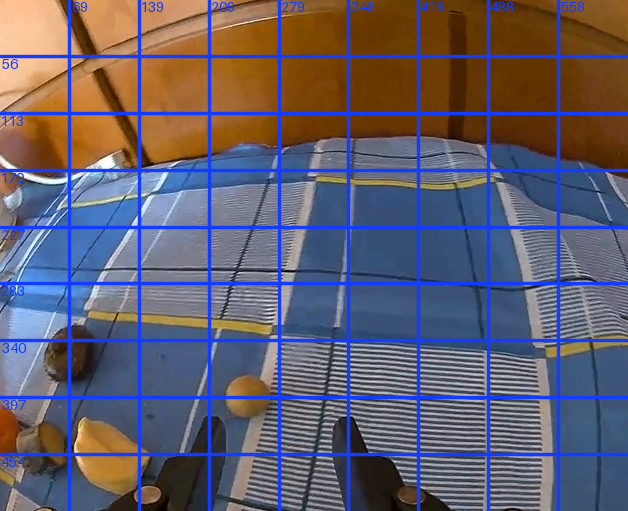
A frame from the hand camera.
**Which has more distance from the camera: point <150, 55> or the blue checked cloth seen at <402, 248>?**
Point <150, 55>.

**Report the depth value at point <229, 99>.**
0.371 meters.

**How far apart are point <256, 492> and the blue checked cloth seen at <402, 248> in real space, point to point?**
0.189 meters.

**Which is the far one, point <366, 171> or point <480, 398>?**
Point <366, 171>.

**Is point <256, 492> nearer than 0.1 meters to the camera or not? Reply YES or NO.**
NO.

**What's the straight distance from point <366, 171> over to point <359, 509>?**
0.295 meters.

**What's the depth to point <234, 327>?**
0.231 meters.

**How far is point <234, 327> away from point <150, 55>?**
0.320 meters.

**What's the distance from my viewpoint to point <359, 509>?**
0.072 meters.

